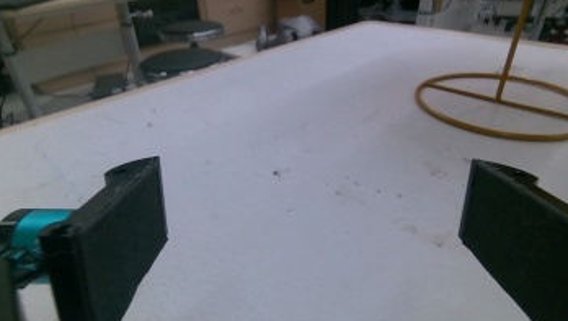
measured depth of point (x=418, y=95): 37.3 centimetres.
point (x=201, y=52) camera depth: 133.7 centimetres.
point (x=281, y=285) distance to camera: 18.1 centimetres.
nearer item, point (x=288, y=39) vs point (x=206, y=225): Point (x=206, y=225).
